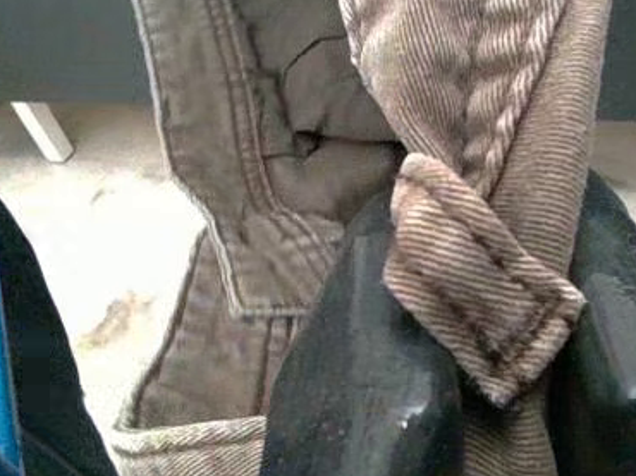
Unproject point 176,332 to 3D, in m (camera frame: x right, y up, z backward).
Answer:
(-0.023, -0.015, -0.116)

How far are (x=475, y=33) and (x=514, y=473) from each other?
0.043m

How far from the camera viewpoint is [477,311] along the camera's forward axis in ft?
0.193

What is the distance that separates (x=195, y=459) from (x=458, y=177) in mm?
54

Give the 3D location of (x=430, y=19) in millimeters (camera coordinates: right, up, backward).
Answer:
(12, 22, -70)

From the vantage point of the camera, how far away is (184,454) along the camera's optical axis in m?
0.092

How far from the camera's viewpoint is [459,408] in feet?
0.185

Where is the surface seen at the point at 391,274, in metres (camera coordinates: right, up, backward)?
(0.006, -0.003, -0.060)

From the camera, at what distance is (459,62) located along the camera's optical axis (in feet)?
0.226

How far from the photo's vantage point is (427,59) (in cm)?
6.9

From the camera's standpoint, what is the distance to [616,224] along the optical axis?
0.219 ft

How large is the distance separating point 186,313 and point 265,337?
0.54 inches

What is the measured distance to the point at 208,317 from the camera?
119mm

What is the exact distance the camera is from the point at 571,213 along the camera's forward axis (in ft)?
0.209

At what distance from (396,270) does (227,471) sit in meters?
0.045

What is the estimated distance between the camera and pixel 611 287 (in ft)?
0.193

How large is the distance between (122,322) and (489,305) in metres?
1.157
